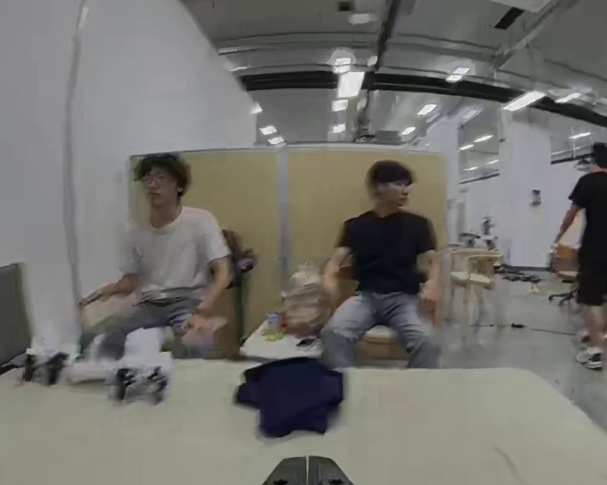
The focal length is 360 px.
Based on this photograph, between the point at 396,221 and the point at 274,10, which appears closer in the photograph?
the point at 396,221

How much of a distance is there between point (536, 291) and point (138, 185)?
18.324ft

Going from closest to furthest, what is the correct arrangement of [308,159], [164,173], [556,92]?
[164,173] → [308,159] → [556,92]

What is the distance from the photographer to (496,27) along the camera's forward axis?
599.1cm

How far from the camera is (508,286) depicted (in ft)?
17.307

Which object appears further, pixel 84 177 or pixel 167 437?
pixel 84 177

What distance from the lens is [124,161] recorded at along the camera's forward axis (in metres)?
2.170

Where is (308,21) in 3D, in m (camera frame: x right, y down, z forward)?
(0.081, -4.502, 6.472)

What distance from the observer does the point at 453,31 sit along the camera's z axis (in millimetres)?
6436

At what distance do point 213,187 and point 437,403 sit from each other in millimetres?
1760

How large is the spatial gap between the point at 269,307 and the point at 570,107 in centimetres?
788.5

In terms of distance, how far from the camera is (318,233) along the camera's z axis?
2.162 meters

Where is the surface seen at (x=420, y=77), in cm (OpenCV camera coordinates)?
(219.3, -324.8, 634.0)

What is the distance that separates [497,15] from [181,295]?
7684 millimetres

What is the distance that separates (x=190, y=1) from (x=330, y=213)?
20.008 feet

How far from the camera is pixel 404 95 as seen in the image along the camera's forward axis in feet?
22.941

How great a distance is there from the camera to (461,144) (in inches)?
285.48

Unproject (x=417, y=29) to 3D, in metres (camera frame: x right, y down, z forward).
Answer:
(2.309, -4.546, 6.560)

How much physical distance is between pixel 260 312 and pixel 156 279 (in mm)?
758

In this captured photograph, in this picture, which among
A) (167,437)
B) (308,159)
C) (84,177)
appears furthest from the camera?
(308,159)

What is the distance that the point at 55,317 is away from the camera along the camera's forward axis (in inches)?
57.87

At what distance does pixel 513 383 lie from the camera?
0.965 m

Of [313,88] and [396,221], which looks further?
[313,88]
